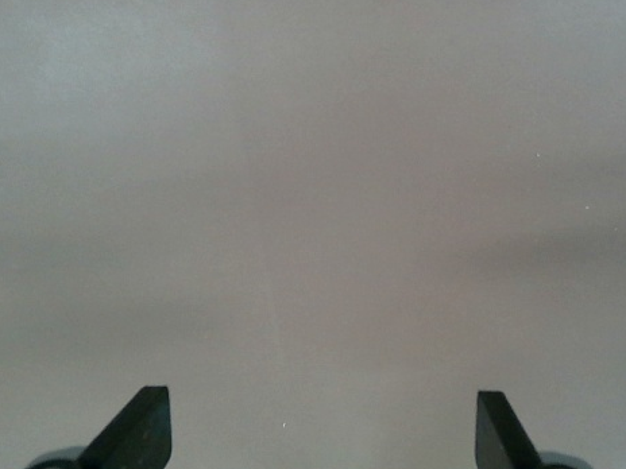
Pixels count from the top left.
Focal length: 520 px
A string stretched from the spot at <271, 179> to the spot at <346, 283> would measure 14 cm.
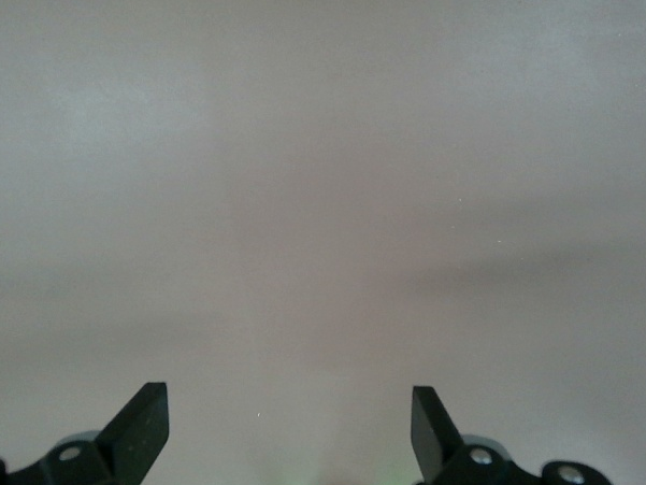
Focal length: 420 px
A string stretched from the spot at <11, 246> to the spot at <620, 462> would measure 93 cm.
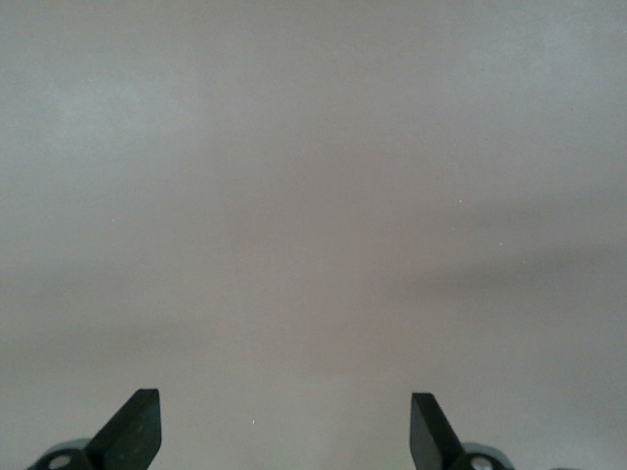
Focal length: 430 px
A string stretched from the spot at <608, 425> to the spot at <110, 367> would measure 71 cm.
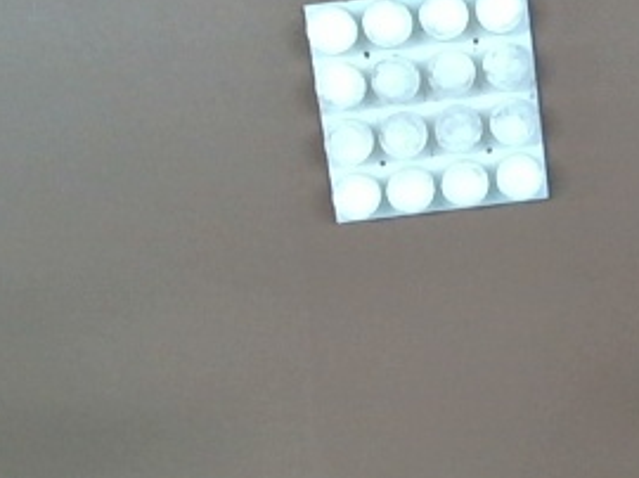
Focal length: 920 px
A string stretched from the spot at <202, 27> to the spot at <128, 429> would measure 25 cm.
